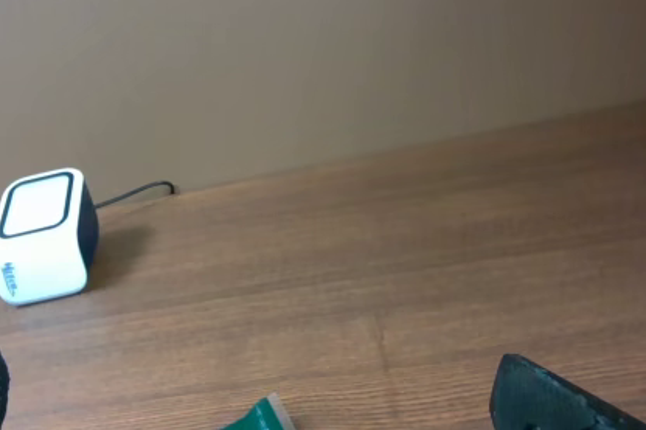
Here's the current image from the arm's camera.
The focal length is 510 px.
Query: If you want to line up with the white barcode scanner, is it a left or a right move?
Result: Left
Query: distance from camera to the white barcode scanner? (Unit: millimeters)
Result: ~472mm
